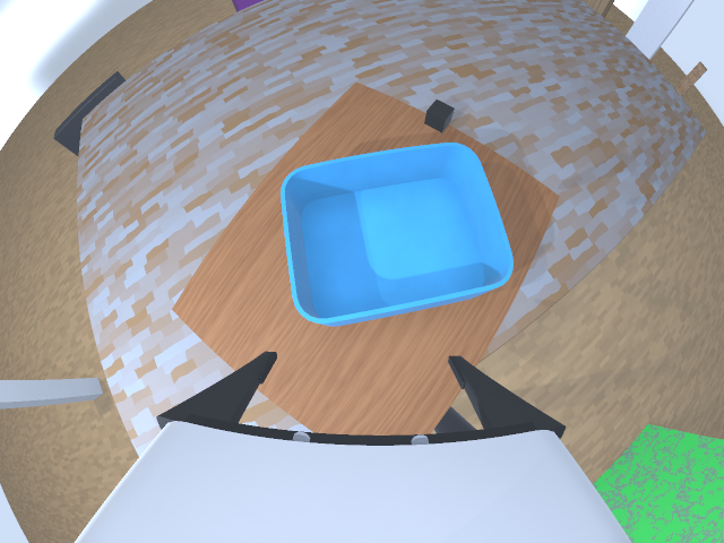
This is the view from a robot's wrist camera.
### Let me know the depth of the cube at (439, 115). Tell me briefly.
Close to 41.7 centimetres.

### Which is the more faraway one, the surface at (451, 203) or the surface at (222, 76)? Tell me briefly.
It would be the surface at (222, 76).

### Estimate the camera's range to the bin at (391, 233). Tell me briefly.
Estimated at 41.1 centimetres.

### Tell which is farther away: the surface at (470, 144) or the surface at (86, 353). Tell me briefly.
My answer is the surface at (86, 353).

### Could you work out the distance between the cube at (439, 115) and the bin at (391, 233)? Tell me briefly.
Around 20.9 centimetres, point to point.

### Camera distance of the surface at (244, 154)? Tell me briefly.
I'd say 45.9 centimetres.

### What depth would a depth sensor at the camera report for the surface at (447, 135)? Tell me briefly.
It's roughly 44.7 centimetres from the lens.

